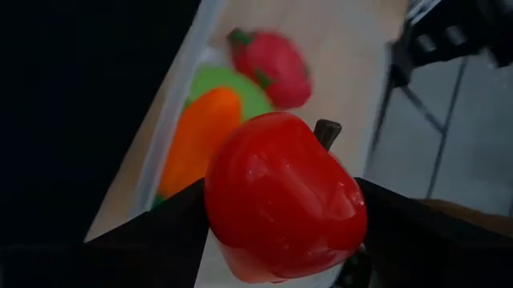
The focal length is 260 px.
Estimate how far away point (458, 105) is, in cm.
209.5
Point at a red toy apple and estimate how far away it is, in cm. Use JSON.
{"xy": [284, 198], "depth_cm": 7.8}
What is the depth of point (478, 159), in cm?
224.8
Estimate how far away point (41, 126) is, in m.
0.15
